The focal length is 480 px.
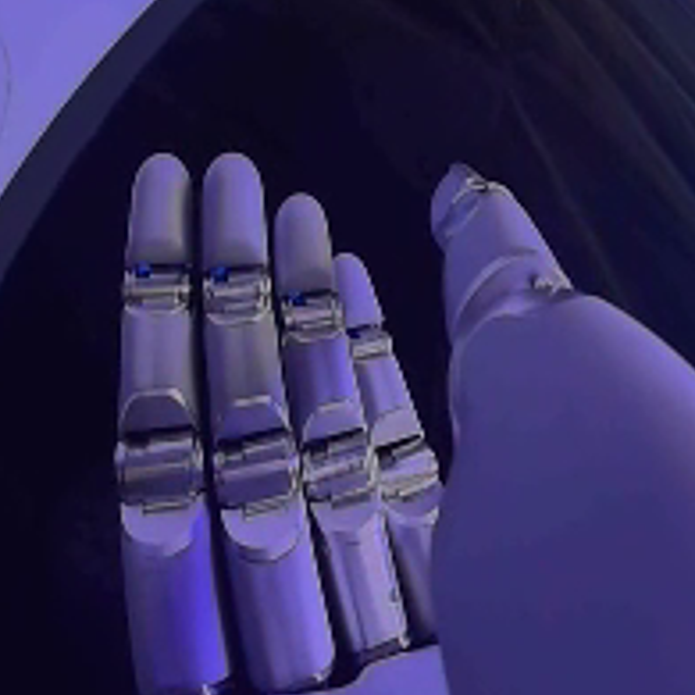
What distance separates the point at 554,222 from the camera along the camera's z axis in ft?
2.338

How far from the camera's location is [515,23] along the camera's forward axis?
0.873m

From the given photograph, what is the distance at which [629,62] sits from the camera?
1.051m

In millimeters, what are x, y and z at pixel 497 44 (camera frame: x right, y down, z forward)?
(259, -466, 813)

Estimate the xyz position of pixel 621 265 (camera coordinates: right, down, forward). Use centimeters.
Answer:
(48.3, -12.3, 75.5)

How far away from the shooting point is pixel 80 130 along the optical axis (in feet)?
0.935

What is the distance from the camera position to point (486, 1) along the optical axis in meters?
0.852

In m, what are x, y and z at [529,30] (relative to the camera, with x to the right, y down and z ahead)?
(0.354, -0.548, 0.884)

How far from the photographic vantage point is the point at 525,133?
0.756 meters

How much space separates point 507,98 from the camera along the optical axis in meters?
0.769

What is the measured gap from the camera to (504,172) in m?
0.699

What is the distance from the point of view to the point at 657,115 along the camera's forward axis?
100.9cm
